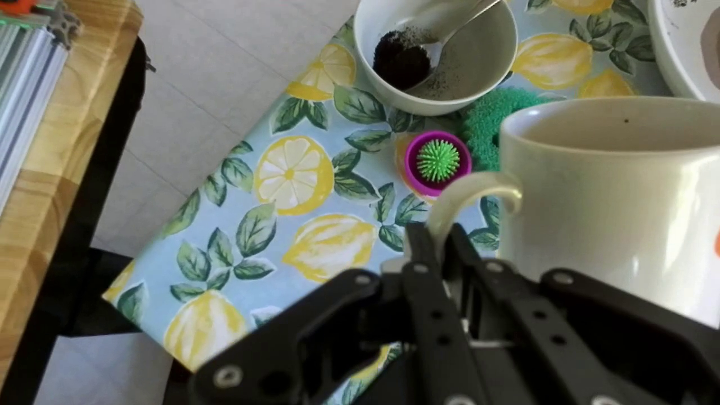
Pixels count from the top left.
1. dist the green sponge at x=484, y=120 to the white bowl at x=427, y=104?
approximately 62mm
2. I need the actual distance from the spoon at x=458, y=30 to the spiky green ball at x=439, y=160, not the on-screen one.
approximately 128mm
3. From the camera, how far is the spiky green ball at x=439, y=160?
approximately 364mm
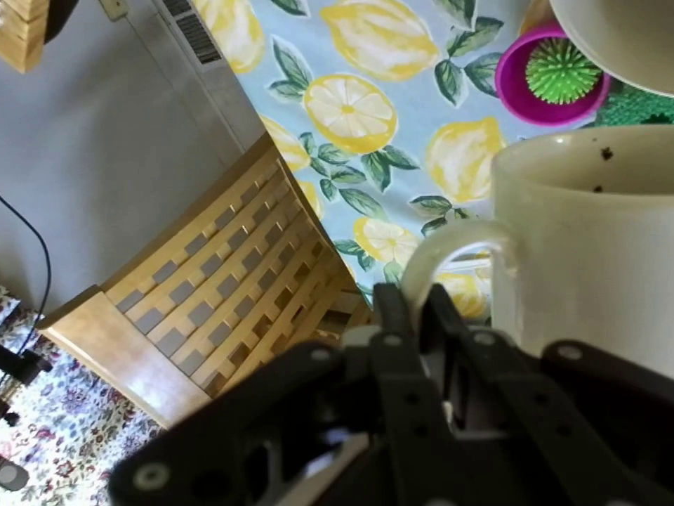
4. dist pixel x=162, y=318 to the white mug at x=628, y=275?
approximately 769mm
5. I need the actual distance from the wooden chair at x=234, y=260 to pixel x=222, y=316, not the on-screen one.
approximately 103mm
6. From the camera, how far is the wooden chair at x=234, y=260?
approximately 930mm
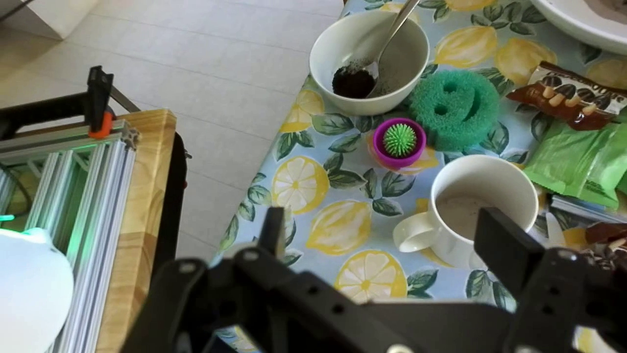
7. dist the white mug at x=441, y=236 to the white bowl at x=318, y=63?
approximately 265mm
8. I need the actual distance from the green smiley sponge at x=455, y=110 to the spoon at x=395, y=29, not the on-screen one.
approximately 132mm
9. From the camera, how far is the white mug at x=441, y=236?
approximately 335mm
